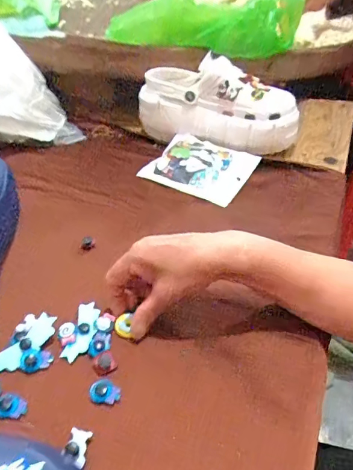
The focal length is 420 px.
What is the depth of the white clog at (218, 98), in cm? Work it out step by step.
Endpoints: (139, 91), (299, 112)
Actual span ≈ 24.9 cm
Span in pixels = √((299 - 139)² + (112 - 91)²) = 161 px
Depth = focal length · actual span / span in pixels = 420 · 24.9 / 161 = 65.0 cm
